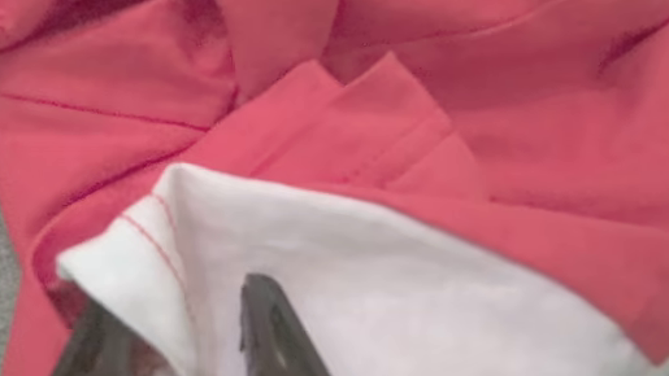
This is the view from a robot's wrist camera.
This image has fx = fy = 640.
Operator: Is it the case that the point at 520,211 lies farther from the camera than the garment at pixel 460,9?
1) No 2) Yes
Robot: 1
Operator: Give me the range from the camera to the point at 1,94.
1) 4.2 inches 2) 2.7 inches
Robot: 1
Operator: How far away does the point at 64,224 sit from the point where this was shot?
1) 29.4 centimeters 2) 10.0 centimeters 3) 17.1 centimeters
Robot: 2
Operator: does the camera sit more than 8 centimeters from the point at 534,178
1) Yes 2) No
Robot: 1
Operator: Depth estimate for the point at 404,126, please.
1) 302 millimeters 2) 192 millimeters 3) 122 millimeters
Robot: 3
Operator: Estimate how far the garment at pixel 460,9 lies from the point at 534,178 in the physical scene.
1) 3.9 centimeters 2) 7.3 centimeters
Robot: 1
